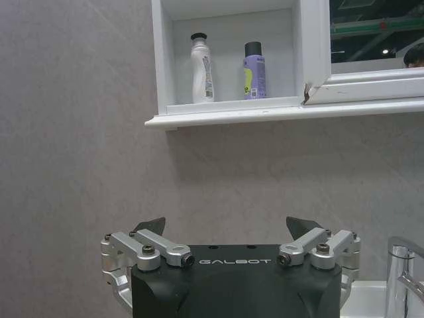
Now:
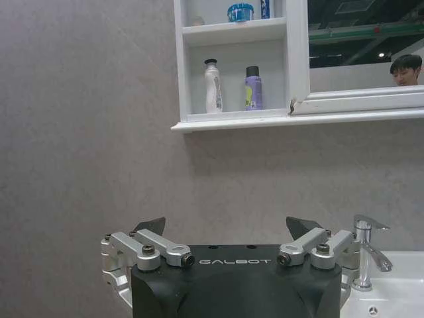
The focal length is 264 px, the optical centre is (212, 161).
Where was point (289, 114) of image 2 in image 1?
[303, 103]
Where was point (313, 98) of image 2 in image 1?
[334, 81]
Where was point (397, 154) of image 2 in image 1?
out of view
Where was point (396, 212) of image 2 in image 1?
out of view
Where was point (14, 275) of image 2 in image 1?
out of view
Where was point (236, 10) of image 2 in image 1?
out of view
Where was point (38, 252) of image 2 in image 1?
out of view
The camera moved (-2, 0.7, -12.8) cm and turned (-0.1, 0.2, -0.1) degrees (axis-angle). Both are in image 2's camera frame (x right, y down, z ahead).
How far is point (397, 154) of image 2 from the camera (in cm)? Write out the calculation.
In image 1: out of view, so can't triangulate
Depth ≈ 57.1 cm
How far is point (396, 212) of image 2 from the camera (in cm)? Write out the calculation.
In image 1: out of view, so can't triangulate
Depth ≈ 57.3 cm
